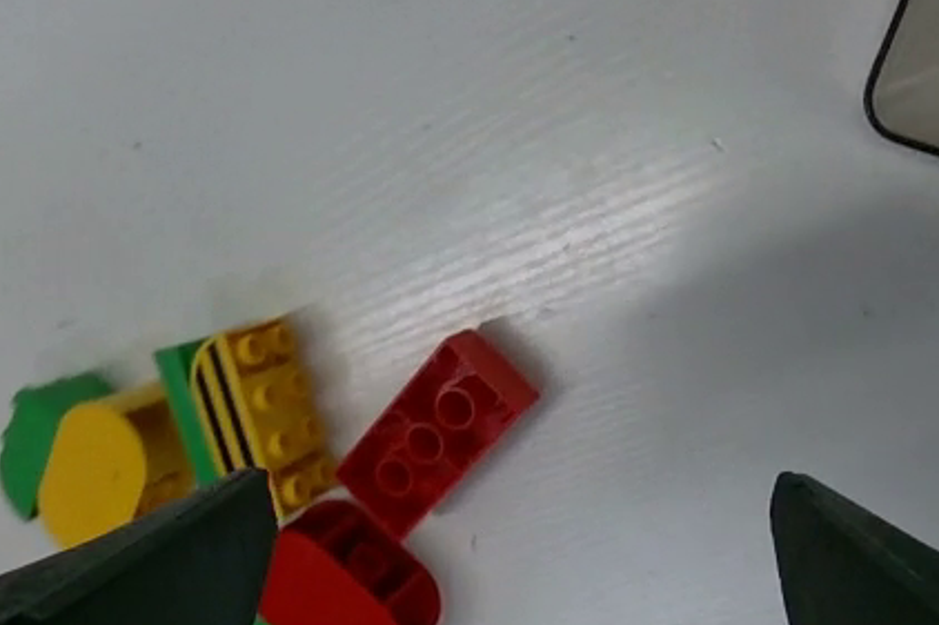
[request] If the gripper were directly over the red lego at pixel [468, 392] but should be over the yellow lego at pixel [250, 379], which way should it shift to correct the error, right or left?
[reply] Left
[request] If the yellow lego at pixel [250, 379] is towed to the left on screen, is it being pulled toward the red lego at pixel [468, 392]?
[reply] No
